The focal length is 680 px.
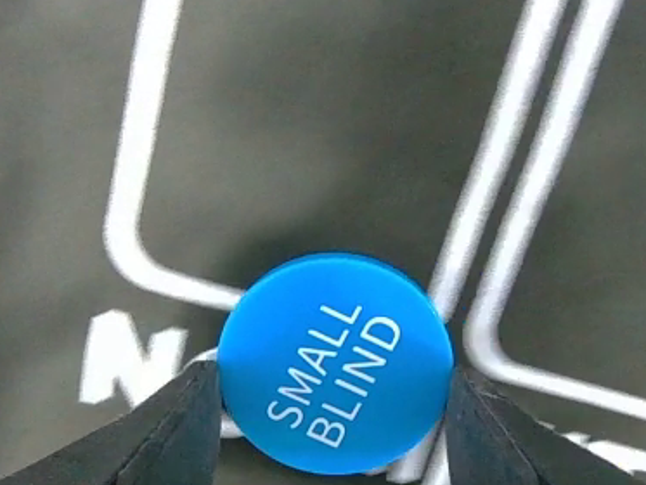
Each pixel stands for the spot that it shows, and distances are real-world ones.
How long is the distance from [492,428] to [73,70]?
10.3 cm

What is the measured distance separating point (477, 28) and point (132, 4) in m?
0.065

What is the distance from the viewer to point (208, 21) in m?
0.133

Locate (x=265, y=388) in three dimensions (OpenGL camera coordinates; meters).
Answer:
(-0.012, -0.030, -0.139)

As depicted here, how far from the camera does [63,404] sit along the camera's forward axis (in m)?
0.155

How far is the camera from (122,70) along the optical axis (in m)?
0.136

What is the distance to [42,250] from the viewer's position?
14.6 cm

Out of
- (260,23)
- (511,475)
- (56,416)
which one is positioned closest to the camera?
(511,475)

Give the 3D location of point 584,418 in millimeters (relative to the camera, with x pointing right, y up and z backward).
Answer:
(59, -40, -149)

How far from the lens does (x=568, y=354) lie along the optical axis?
0.145 m

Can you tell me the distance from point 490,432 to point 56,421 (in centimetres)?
10.3

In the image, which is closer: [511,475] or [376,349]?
[511,475]

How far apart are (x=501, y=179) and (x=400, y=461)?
0.223 ft

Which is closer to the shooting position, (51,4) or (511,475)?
(511,475)

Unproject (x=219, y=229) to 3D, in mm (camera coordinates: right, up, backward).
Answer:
(-21, 3, -143)

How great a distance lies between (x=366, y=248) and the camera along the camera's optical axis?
0.466ft

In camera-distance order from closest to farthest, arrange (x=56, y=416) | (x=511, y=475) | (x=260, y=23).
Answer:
(x=511, y=475), (x=260, y=23), (x=56, y=416)

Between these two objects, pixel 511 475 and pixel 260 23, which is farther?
pixel 260 23

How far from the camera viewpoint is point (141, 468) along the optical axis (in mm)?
87

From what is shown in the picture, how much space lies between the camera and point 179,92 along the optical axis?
5.36 inches

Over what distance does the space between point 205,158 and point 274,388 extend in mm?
49

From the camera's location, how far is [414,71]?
13.3 centimetres
